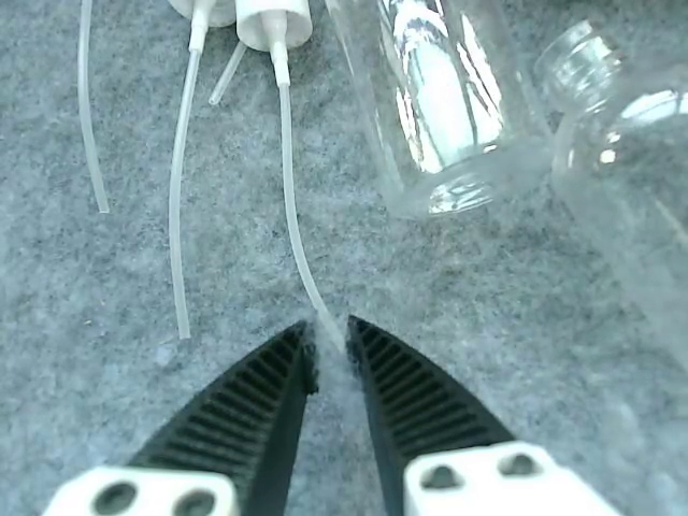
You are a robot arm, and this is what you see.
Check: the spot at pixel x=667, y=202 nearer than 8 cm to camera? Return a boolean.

False

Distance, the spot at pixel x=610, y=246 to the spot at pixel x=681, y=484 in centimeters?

Approximately 6.1 cm

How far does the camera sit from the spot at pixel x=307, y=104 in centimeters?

Approximately 15.7 cm

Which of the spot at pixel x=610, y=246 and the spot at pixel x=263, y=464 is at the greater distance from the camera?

The spot at pixel x=610, y=246

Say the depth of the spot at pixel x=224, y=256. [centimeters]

Approximately 15.5 cm

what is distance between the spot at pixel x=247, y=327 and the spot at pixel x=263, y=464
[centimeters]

Approximately 6.9 cm

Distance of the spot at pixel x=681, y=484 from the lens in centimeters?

Approximately 11.9 cm

